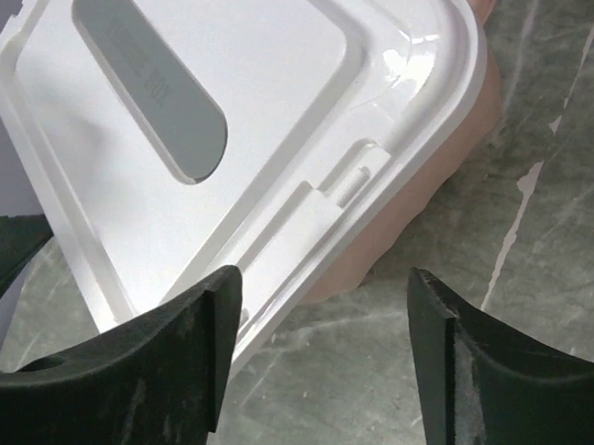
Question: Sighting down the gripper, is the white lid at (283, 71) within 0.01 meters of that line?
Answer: No.

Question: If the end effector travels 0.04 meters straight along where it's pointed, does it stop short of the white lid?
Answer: Yes.

